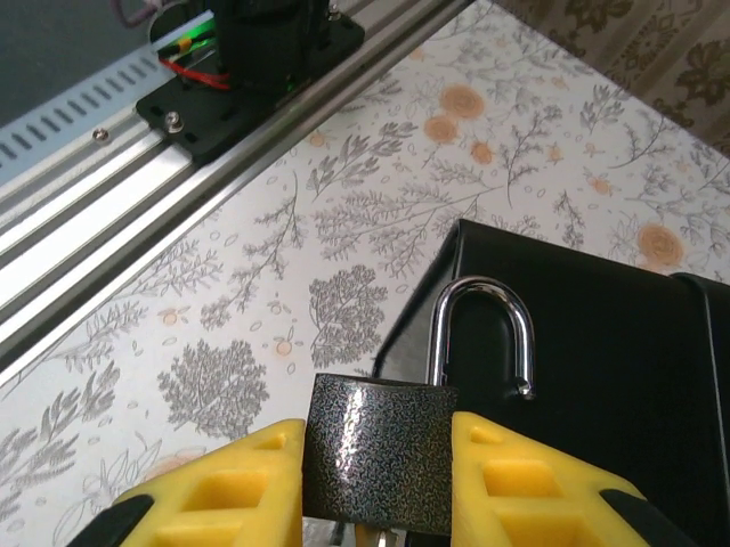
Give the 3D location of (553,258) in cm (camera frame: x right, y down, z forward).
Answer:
(5.5, -0.4, 13.1)

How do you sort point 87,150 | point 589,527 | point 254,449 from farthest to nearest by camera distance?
point 87,150
point 254,449
point 589,527

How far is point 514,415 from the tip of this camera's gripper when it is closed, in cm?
4.3

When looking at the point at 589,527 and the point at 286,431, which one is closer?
the point at 589,527

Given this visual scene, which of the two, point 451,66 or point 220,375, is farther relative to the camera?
point 451,66

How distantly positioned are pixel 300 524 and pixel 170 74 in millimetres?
371

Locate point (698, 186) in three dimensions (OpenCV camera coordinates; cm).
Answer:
(29.7, -7.8, 39.5)

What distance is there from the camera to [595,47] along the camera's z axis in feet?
1.616

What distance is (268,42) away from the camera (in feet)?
1.013

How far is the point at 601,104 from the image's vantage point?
419 millimetres

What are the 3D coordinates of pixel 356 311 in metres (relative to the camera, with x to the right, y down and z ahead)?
(-0.008, 0.025, 0.295)

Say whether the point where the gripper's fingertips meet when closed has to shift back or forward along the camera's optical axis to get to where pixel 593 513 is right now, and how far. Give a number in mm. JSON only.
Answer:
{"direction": "back", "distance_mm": 35}

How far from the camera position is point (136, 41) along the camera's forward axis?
0.358 m

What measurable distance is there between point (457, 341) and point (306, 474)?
0.179ft

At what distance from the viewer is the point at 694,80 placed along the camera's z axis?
1.502 feet

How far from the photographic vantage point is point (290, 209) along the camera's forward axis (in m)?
0.318

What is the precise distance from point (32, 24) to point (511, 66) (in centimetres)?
40.6

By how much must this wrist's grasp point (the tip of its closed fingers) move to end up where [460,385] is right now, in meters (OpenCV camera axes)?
(0.023, -0.006, 0.022)

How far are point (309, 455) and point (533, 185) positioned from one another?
33.3 centimetres

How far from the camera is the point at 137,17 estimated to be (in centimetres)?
36.7

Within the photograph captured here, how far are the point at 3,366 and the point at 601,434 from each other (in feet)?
0.977

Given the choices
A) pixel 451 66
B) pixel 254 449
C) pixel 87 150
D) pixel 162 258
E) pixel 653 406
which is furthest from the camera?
pixel 451 66

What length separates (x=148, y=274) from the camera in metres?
0.282

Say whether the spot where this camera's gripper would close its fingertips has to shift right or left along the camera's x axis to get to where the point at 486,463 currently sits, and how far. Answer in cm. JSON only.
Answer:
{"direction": "right", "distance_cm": 1.8}

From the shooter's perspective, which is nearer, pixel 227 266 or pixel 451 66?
pixel 227 266

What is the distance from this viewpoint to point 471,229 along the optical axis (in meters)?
0.133

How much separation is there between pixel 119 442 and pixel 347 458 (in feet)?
0.695
